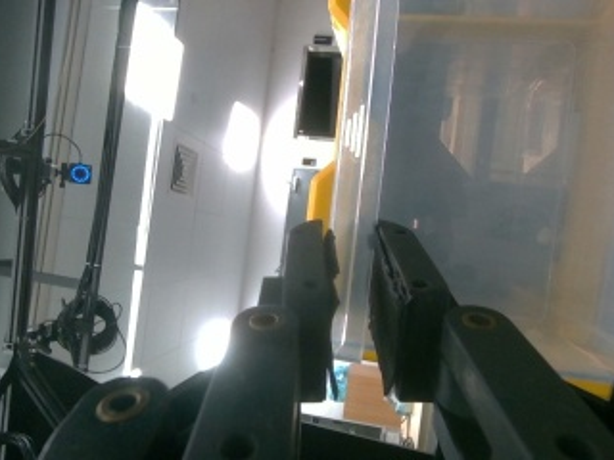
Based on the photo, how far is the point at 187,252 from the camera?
125.87 inches

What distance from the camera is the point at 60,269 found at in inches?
79.20

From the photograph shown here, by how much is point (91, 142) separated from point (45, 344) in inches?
41.60

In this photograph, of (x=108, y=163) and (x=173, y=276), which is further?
(x=173, y=276)

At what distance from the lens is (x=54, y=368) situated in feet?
4.337

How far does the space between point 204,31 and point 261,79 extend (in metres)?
1.049

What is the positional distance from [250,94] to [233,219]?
120.2cm

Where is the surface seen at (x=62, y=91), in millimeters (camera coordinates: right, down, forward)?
(-1189, -676, 2005)

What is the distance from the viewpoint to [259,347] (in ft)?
0.216

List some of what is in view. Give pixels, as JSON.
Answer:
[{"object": "clear plastic drawer", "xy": [511, 173]}]

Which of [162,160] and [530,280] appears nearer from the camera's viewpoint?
[530,280]

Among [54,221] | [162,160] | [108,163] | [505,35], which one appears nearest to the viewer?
[505,35]

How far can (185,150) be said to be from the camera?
121.05 inches

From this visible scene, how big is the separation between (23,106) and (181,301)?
5.529 feet

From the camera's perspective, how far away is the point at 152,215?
2797 mm

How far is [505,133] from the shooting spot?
0.535 ft

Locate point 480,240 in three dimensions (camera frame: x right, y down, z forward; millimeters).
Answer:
(69, 4, 165)

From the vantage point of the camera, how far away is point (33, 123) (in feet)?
4.003
